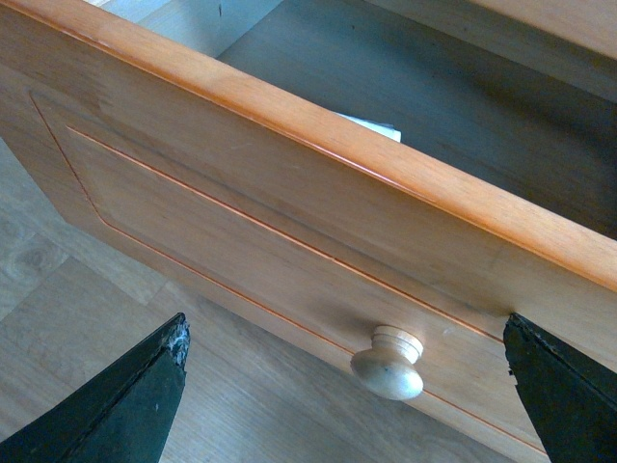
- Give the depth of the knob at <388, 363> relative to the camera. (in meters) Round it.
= 0.12
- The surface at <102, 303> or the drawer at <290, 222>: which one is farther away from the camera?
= surface at <102, 303>
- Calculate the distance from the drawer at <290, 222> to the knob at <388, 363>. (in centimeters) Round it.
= 5
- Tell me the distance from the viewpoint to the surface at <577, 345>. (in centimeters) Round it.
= 9
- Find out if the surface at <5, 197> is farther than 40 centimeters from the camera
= Yes
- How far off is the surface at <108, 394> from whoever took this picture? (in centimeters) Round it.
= 7
